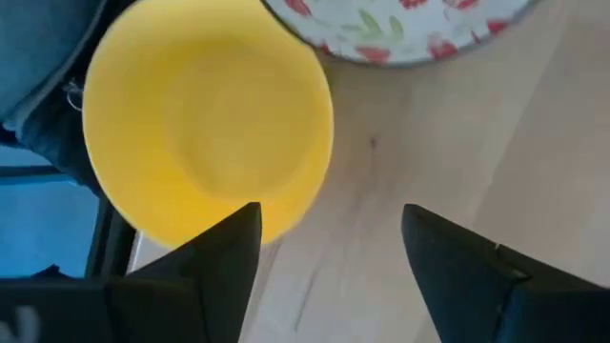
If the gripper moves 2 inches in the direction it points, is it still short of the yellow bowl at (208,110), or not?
yes
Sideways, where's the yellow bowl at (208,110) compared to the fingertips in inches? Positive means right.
-2.9
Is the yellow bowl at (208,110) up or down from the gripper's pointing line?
up
